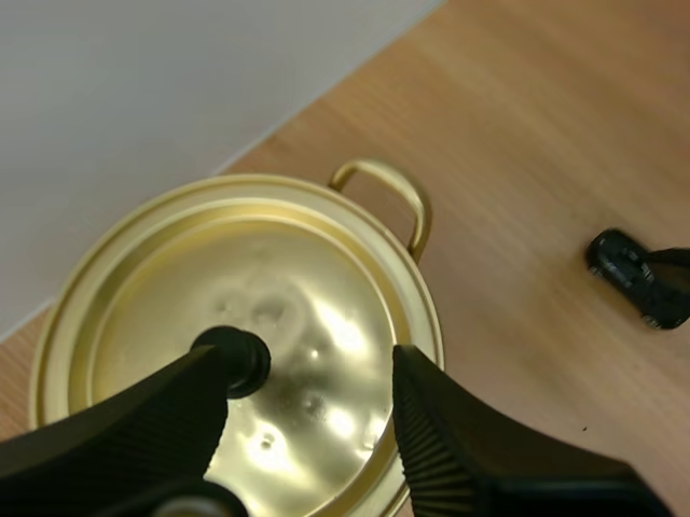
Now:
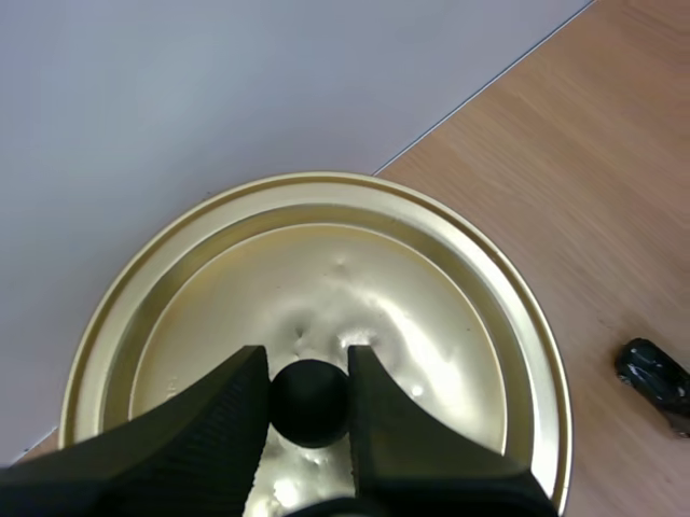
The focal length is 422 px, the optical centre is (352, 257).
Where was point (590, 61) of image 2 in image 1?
out of view
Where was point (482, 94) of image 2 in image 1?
out of view
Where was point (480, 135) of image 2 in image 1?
[450, 35]
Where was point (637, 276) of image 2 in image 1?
[613, 171]
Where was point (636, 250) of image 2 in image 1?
[612, 146]
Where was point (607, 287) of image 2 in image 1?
[580, 182]
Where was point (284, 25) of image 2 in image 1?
out of view
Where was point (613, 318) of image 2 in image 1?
[586, 213]
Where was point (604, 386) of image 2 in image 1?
[574, 279]
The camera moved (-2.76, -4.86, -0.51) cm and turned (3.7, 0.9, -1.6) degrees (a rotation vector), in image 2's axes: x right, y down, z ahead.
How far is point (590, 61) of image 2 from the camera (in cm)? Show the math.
Match in image 1: out of view, so can't triangulate
Depth by eye ≈ 36.2 cm
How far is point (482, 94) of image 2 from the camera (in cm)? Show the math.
Match in image 1: out of view, so can't triangulate
Depth by eye ≈ 34.4 cm
